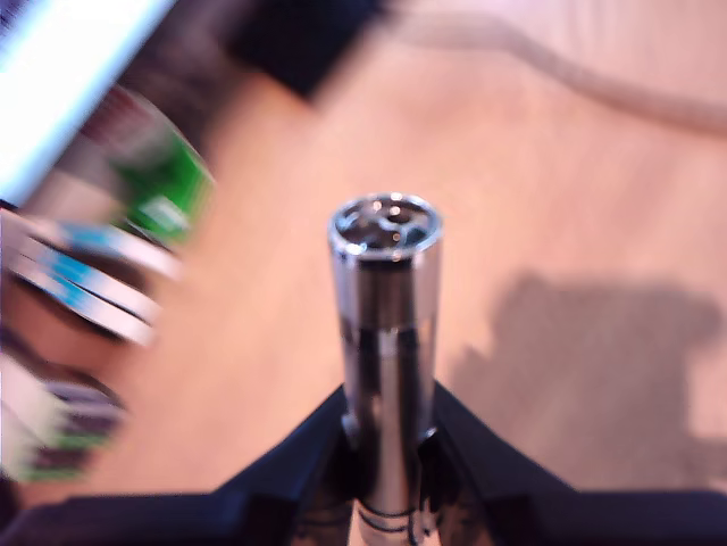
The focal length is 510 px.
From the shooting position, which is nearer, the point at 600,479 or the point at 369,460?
the point at 369,460

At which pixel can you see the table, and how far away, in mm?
(546,171), 245 mm

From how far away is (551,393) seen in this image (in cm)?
22.0

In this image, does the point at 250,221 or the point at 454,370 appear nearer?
the point at 454,370

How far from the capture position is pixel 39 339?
38.7 cm

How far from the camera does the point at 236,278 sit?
1.082 ft

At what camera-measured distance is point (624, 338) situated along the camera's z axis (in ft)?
0.69

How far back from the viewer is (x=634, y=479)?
19.9 centimetres

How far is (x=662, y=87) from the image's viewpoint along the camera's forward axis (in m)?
0.23

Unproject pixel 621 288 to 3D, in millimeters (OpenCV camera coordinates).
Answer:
(103, 2, 216)

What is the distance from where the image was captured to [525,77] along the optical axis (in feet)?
0.86

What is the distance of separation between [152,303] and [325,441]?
30.8 centimetres

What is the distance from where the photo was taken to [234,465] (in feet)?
0.97

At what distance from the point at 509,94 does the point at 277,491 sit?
24.0cm

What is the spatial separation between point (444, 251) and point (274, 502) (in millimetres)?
205

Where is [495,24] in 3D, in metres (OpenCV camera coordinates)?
(0.064, -0.139, 0.277)

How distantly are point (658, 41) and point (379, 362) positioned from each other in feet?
0.76
